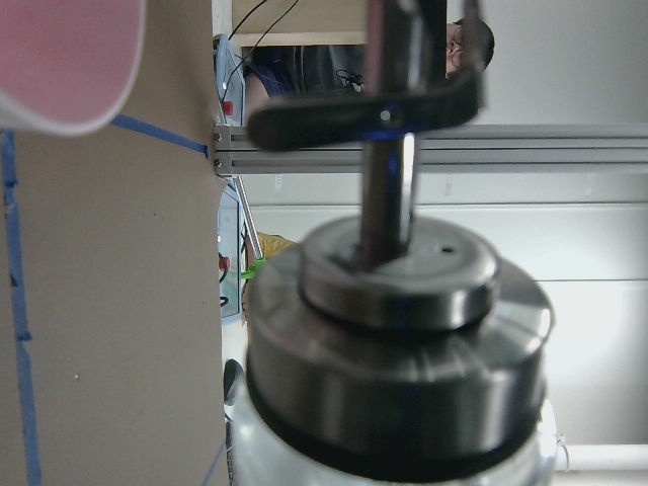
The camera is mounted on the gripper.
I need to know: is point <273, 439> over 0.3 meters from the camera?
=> No.
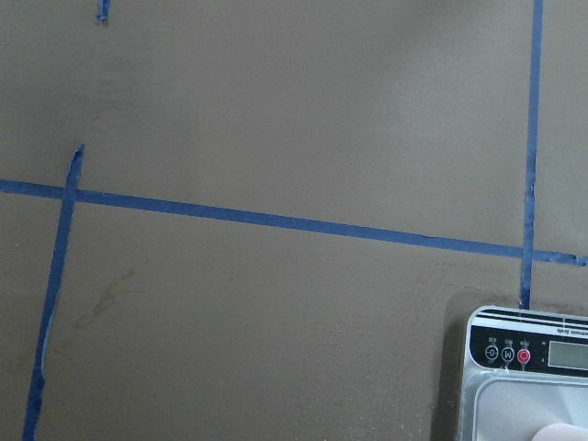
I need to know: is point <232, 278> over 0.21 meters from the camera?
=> Yes.
